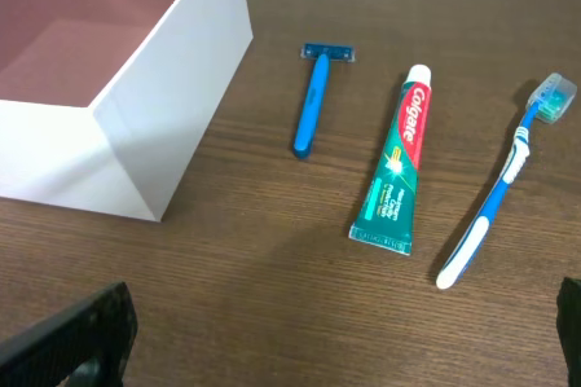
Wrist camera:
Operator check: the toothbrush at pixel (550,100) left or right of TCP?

right

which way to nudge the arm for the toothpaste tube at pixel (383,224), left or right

right

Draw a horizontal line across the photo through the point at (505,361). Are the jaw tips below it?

No.

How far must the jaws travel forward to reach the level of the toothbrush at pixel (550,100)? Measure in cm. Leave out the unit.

21.2

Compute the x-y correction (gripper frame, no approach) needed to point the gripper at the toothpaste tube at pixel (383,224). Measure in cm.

right 2.6; down 6.3

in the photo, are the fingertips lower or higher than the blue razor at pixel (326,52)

Lower.

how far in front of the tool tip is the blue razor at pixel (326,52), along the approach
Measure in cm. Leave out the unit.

27.1

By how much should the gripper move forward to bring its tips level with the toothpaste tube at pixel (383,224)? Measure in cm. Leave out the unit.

12.6

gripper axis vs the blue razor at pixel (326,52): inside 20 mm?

Yes.

